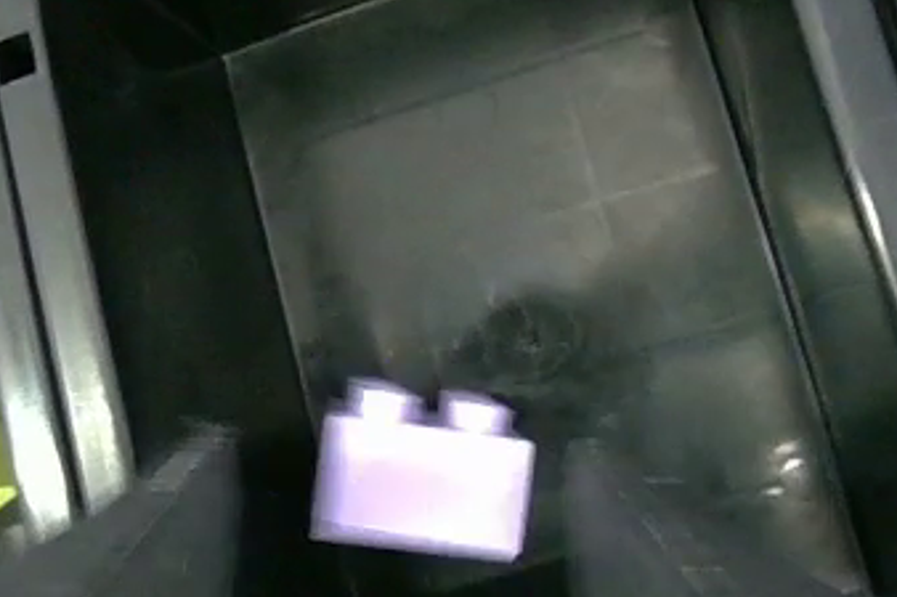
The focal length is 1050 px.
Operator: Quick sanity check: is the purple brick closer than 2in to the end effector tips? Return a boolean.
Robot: true
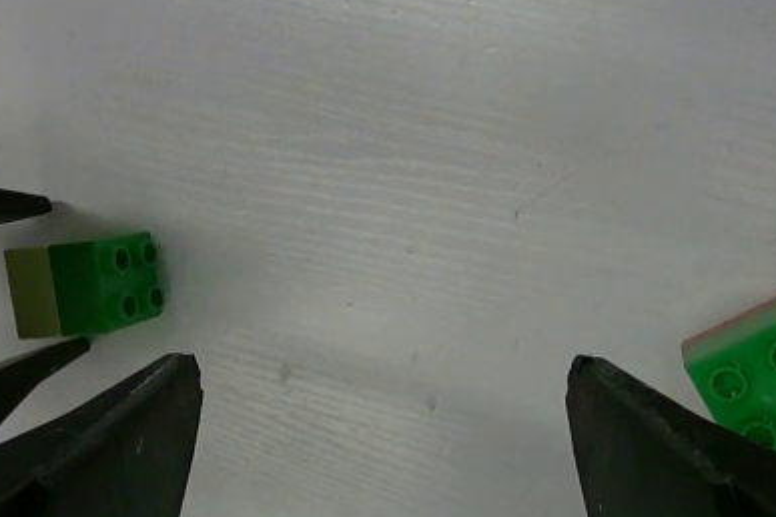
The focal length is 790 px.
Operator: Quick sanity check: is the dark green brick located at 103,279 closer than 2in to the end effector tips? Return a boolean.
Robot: false
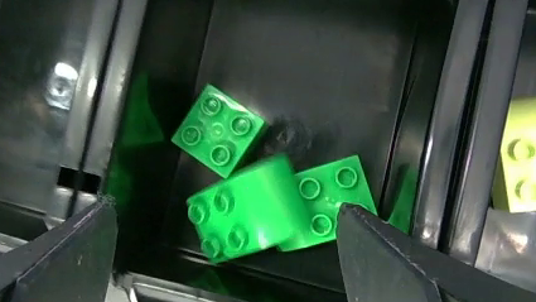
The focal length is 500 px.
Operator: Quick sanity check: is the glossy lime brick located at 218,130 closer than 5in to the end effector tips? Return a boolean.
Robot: true
